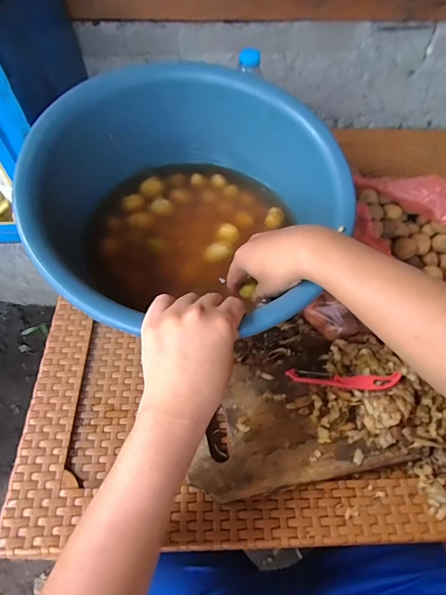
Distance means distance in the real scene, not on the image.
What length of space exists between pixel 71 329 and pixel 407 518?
19.09 inches

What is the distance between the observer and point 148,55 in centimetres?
77.1

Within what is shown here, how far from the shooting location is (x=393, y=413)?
0.454 m

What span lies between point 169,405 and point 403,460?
29.4cm

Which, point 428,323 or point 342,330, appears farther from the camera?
point 342,330

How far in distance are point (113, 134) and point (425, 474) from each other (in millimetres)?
606

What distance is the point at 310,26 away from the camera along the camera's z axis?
0.746m

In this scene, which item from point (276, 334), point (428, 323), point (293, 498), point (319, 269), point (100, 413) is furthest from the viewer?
point (276, 334)

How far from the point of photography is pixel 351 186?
0.468 meters

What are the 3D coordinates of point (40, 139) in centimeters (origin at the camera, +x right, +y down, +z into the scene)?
(-21.2, -18.3, 43.8)

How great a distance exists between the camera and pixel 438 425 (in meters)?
0.459

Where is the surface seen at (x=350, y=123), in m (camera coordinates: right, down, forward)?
(0.302, -0.413, 0.898)

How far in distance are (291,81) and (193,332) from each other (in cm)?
72.2

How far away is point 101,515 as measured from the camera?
1.023 feet

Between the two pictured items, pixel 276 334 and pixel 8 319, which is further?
pixel 8 319

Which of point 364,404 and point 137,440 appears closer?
point 137,440

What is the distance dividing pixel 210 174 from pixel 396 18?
20.18 inches

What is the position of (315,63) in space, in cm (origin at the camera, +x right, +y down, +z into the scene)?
(19.6, -49.4, 80.0)

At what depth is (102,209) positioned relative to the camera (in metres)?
0.581

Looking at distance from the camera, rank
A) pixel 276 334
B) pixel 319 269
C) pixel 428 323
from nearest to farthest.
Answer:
pixel 428 323 < pixel 319 269 < pixel 276 334

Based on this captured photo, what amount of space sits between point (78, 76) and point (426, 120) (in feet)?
2.577

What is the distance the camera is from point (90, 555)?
30.1 centimetres

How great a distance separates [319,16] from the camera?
736mm
